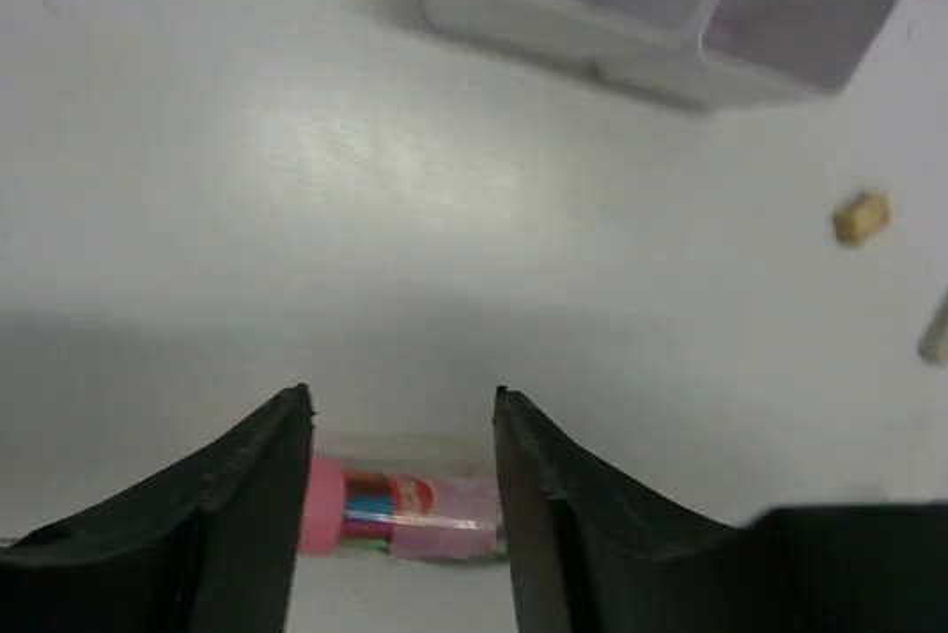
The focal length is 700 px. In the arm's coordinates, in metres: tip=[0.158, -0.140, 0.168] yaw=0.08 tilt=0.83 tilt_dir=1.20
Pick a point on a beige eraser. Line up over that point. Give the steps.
Beige eraser: at (863, 215)
Going straight down, the gripper lands at: (248, 310)
Gap right in the picture ≈ 0.376 m
Gap up in the picture ≈ 0.038 m
Picture right, in the arm's axes = (cos(yaw), sin(yaw)) = (cos(0.08), sin(0.08)) = (0.997, 0.080)
Picture up, in the arm's axes = (-sin(yaw), cos(yaw)) = (-0.080, 0.997)
Move = gap right × picture right + gap up × picture up = 0.376 × (0.997, 0.080) + 0.038 × (-0.080, 0.997) = (0.372, 0.068) m
Target = tip + move = (0.158, -0.140) + (0.372, 0.068) = (0.530, -0.072) m
Length of the move = √(0.372² + 0.068²) = 0.378 m
Lined up before the move (within 0.02 m)? 0.378 ≥ 0.02, so no
